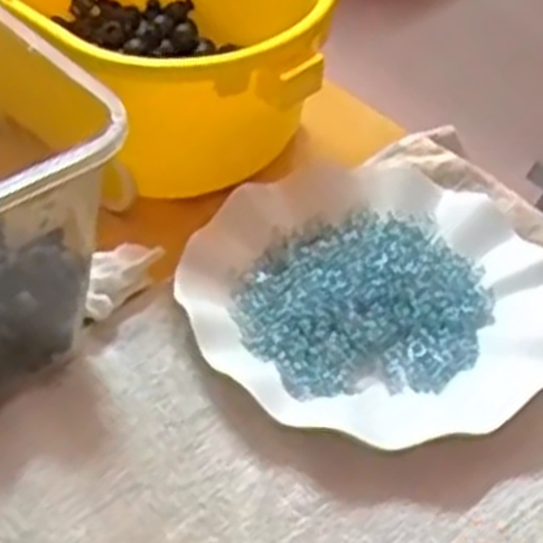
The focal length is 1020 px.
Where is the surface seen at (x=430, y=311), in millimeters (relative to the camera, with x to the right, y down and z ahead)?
(78, 20, 505)

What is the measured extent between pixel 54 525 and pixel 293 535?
0.335 ft

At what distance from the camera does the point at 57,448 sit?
0.45 meters

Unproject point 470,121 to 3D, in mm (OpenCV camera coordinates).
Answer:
(369, -276, 1937)

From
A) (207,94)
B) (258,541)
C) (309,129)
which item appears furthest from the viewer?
(309,129)

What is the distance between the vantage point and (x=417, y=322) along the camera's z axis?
0.50 m

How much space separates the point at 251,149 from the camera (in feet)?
1.76

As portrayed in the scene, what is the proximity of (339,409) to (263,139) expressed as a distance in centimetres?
15.1

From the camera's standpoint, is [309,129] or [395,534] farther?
[309,129]

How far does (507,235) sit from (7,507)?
0.29m

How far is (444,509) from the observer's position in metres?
0.45

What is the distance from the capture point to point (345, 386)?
1.568 feet

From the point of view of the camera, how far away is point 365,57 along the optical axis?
1.96 metres

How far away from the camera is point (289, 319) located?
489mm

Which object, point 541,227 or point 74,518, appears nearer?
point 74,518

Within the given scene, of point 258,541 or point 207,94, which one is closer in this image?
point 258,541

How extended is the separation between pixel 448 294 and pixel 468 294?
12 mm

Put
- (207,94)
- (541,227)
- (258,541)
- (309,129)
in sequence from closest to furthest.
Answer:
(258,541) → (207,94) → (541,227) → (309,129)

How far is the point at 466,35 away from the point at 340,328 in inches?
58.30

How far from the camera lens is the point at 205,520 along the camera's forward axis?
0.43 meters

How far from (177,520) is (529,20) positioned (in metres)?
1.54

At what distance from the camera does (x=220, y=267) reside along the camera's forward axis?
51.3cm

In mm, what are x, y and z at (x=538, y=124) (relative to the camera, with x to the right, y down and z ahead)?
(478, -261, 1875)
